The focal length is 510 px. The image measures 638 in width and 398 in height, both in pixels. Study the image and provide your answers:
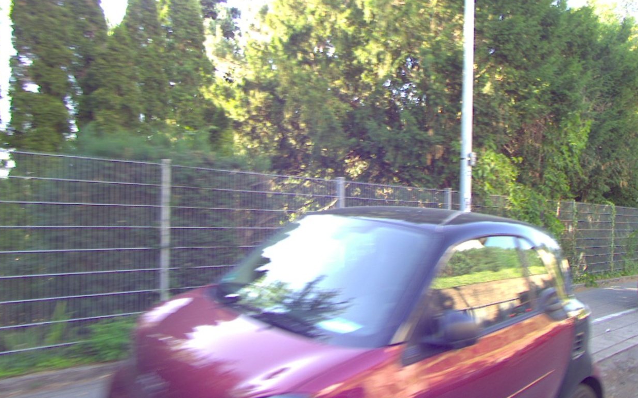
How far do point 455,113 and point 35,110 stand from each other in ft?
22.6

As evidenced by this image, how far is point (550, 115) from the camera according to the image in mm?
10851

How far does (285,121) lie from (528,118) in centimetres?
521

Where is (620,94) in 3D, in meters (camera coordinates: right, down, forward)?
(7.09, -2.37, 12.46)

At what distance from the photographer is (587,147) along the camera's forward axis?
39.7 feet

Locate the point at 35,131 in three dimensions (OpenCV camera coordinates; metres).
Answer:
(-4.56, -1.04, 8.10)

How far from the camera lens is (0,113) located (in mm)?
8121

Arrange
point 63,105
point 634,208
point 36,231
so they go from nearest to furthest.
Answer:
point 36,231
point 63,105
point 634,208

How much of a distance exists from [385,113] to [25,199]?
25.7 feet

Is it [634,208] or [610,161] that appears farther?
[634,208]

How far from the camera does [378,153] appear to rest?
8956 mm

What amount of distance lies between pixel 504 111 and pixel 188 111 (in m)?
6.17

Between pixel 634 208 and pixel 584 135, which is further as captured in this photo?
pixel 634 208

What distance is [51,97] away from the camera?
8280 mm

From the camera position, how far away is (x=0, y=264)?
6451 millimetres

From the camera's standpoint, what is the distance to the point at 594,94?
12.1m

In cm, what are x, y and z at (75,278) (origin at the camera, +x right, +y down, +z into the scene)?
(-231, 73, 472)

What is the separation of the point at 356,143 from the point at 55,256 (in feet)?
19.8

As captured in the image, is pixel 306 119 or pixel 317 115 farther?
pixel 306 119

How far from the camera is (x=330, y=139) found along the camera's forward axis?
8.17 metres

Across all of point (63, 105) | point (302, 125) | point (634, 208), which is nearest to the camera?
point (63, 105)

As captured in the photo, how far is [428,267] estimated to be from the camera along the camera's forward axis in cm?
391

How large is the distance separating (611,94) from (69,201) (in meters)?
12.5
